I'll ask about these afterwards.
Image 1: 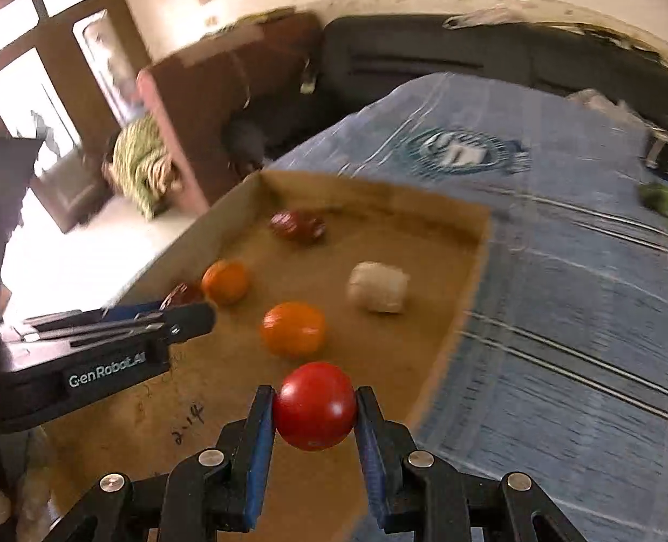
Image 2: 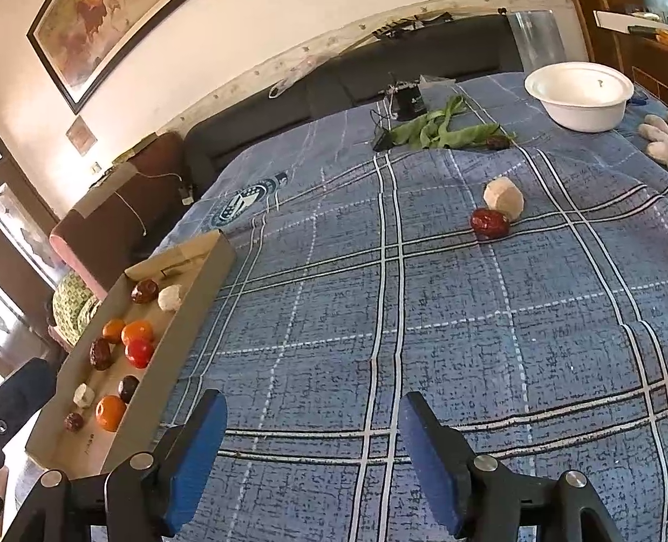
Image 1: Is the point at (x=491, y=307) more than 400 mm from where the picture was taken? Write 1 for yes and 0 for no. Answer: 0
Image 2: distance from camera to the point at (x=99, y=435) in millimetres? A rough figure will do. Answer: 226
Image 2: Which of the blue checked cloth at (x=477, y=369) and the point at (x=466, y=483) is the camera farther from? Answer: blue checked cloth at (x=477, y=369)
